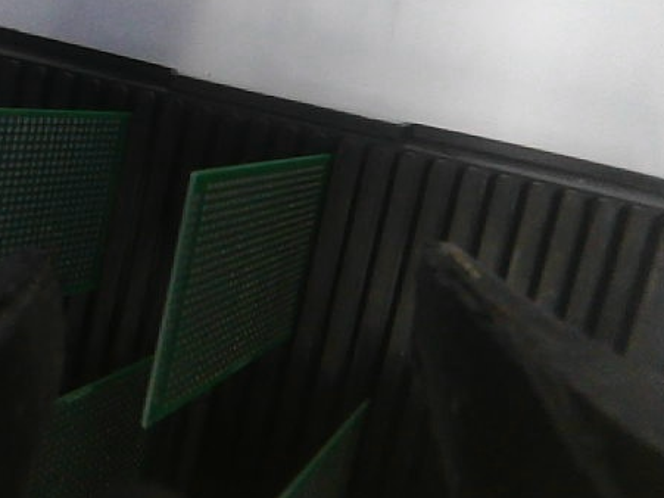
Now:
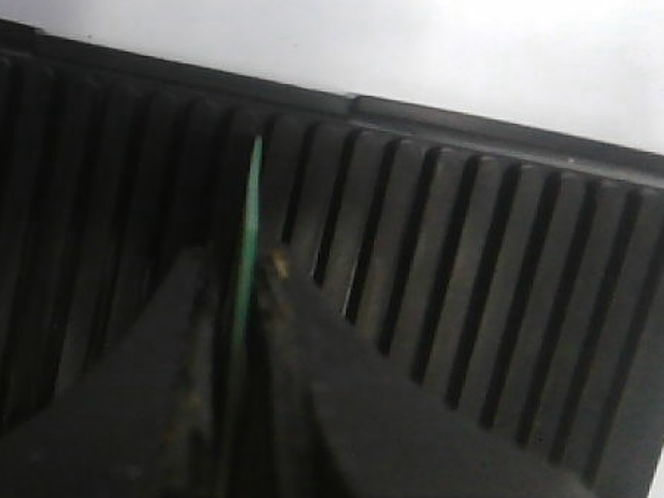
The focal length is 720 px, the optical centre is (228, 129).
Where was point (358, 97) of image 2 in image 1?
[411, 126]
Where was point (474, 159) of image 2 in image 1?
[494, 177]
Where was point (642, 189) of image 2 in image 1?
[633, 206]
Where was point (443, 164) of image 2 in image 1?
[469, 179]
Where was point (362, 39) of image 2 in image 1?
[420, 81]
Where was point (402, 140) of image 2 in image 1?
[438, 160]
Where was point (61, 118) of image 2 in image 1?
[187, 136]
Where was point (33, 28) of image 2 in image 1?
[169, 69]
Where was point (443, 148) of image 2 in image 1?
[470, 166]
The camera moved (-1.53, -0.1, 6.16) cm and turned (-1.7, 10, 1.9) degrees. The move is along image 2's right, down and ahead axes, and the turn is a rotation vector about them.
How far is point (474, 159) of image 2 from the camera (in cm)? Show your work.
Match in image 1: (494, 177)
Lens distortion: small
Without the rotation = (494, 177) rotated by (1.7, -10, -1.9) degrees = (359, 147)
Shift in x = 359 - 474 = -115 px
Pixels from centre = 359 - 228 = 131 px
Depth = (focal length × move right - pixels from centre × move ahead) / shift = (720 × (-1.53) - 131 × 6.16) / (-115) = (-1101.6 - 806.96) / (-115) = -1908.56 / (-115) = 16.6 cm
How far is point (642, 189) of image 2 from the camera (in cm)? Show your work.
Match in image 1: (633, 206)
Lens distortion: small
Without the rotation = (633, 206) rotated by (1.7, -10, -1.9) degrees = (482, 169)
Shift in x = 482 - 642 = -160 px
Pixels from centre = 482 - 228 = 254 px
Depth = (focal length × move right - pixels from centre × move ahead) / shift = (720 × (-1.53) - 254 × 6.16) / (-160) = (-1101.6 - 1564.64) / (-160) = -2666.24 / (-160) = 16.7 cm
